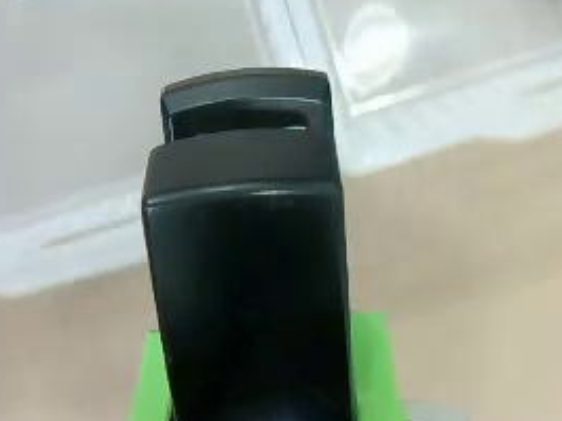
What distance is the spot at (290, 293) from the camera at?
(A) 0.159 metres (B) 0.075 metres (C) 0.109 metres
C
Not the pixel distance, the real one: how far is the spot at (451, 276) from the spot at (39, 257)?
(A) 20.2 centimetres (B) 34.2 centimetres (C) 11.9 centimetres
A
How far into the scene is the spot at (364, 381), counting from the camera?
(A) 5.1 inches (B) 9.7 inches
A
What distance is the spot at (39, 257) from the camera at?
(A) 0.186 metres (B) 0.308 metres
B
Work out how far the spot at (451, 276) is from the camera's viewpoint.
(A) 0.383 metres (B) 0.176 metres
A
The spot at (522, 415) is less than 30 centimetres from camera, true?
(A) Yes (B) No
B
